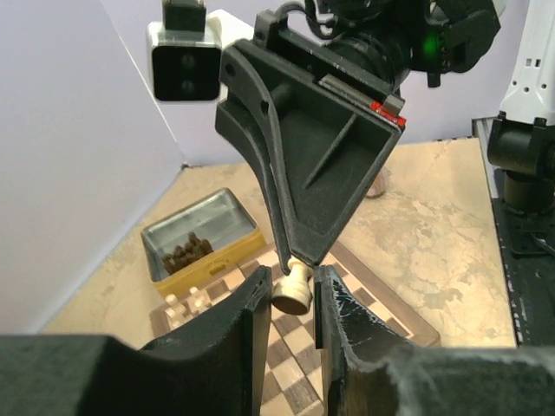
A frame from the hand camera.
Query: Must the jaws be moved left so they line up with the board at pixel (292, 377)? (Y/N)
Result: Y
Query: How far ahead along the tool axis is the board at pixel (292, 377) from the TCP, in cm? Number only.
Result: 5.7
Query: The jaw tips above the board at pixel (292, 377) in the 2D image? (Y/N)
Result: Y
